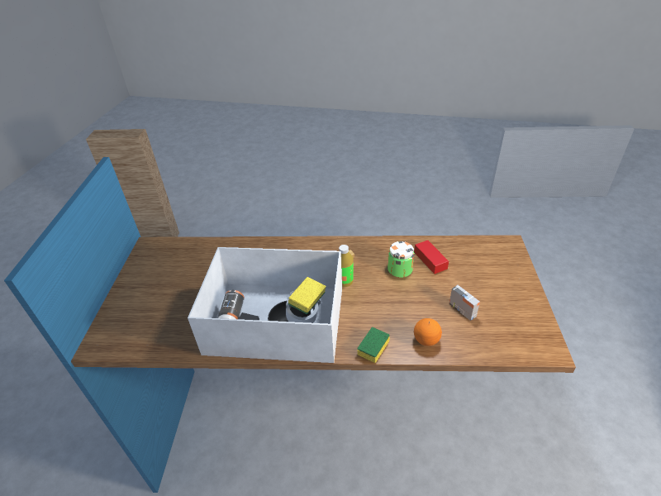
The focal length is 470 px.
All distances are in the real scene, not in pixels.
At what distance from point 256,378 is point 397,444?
2.563ft

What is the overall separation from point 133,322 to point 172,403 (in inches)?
32.20

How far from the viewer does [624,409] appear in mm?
2202

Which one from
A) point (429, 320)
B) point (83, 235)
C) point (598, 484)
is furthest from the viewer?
point (598, 484)

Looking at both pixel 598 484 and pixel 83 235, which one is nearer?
pixel 83 235

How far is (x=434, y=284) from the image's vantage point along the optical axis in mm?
1581

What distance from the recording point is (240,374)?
2.437 metres

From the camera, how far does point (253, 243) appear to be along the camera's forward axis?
5.860ft

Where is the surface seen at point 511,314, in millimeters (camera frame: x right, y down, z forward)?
(571, 209, 1469)

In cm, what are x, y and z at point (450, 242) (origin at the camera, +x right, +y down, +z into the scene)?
(44.9, -2.0, 174.1)

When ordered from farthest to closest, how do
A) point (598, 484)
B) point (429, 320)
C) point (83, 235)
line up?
point (598, 484) > point (83, 235) > point (429, 320)

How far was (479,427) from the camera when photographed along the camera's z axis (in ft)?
7.102

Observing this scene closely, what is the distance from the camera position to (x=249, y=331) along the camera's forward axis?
130.3 cm

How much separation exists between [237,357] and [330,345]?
0.960 ft

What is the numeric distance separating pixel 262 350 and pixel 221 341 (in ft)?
0.389

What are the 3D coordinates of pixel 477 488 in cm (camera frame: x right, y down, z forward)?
(61.7, 101.3, 196.2)

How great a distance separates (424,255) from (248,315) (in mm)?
645

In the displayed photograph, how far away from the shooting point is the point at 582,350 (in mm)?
2464

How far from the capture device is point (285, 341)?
4.317 feet

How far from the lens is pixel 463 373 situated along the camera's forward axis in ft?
7.836

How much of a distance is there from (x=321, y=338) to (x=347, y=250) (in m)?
0.336
